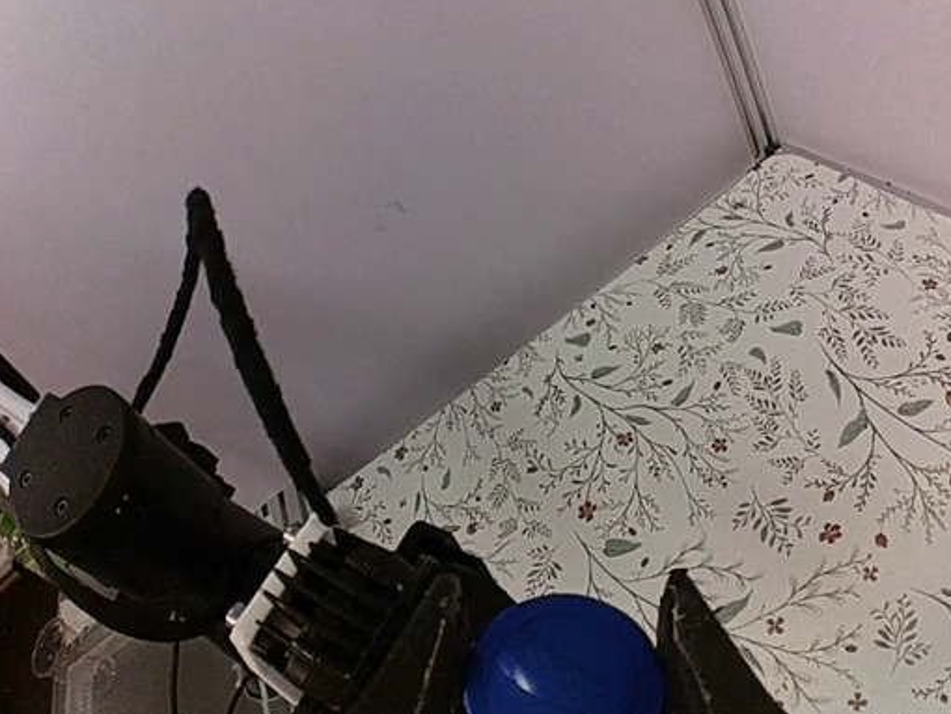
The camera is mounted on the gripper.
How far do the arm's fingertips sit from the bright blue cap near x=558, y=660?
1.6 centimeters.

